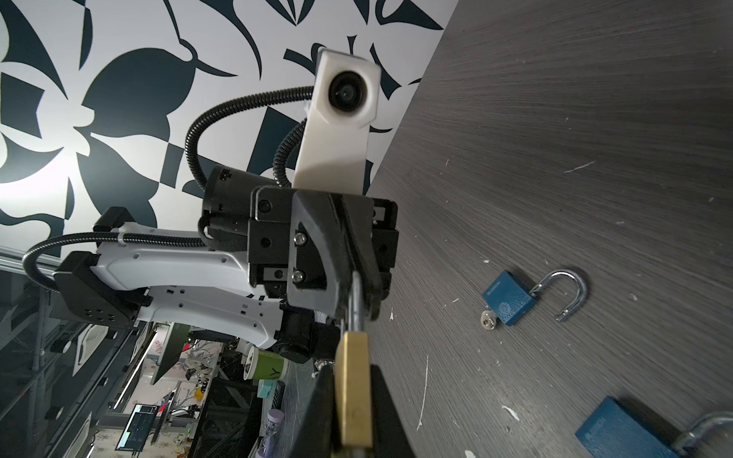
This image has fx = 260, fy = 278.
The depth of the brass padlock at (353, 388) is 69 mm.
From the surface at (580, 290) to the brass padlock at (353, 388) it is 224 mm.
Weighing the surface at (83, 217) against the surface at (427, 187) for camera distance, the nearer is the surface at (427, 187).
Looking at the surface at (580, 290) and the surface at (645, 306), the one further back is the surface at (580, 290).
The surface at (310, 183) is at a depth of 168 mm.
